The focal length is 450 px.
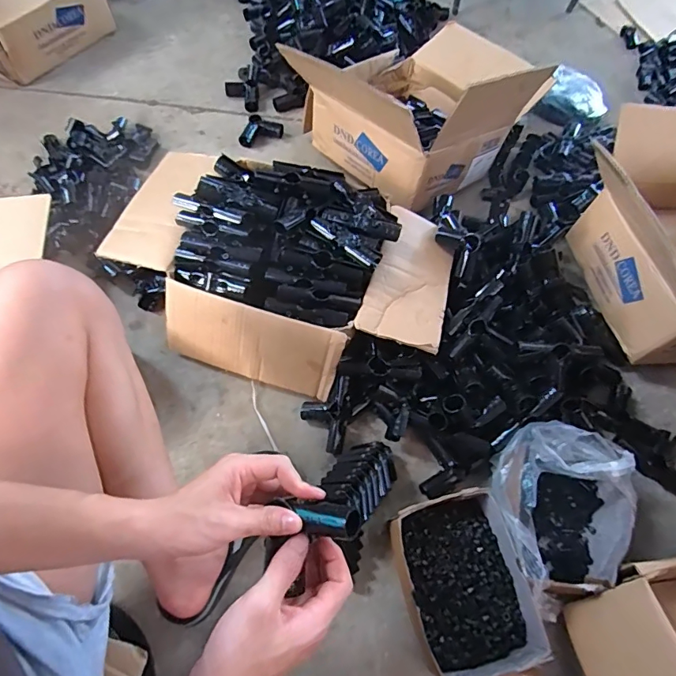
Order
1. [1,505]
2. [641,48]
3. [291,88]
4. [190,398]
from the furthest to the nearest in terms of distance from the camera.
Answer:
[641,48], [291,88], [190,398], [1,505]

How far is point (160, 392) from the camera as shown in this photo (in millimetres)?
767

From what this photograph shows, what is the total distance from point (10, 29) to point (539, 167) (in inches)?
49.47

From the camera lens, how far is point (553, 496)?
70.1 cm

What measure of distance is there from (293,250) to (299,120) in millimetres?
543

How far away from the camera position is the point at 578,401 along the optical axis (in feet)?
2.245

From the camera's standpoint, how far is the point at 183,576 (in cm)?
54.5

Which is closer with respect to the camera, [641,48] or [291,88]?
[291,88]

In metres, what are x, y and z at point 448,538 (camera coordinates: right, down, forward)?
(0.159, 0.289, 0.644)

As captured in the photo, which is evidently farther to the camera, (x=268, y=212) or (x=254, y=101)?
(x=254, y=101)

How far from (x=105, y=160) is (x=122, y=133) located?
0.097 m

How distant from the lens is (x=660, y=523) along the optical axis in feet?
2.396

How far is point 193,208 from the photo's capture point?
2.376ft

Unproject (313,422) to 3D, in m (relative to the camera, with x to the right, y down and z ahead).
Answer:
(-0.042, 0.144, 0.755)

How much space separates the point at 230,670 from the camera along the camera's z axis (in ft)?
1.011

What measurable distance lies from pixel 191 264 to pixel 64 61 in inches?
33.17

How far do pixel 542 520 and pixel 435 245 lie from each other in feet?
1.583

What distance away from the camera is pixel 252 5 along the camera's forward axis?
1250mm

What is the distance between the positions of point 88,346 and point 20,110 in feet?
3.101

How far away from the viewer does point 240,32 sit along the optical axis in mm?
1217

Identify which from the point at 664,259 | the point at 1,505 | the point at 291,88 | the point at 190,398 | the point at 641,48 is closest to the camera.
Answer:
the point at 1,505

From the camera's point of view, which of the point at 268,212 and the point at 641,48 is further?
the point at 641,48

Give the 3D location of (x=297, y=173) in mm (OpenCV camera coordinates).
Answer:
(-71, -286, 774)
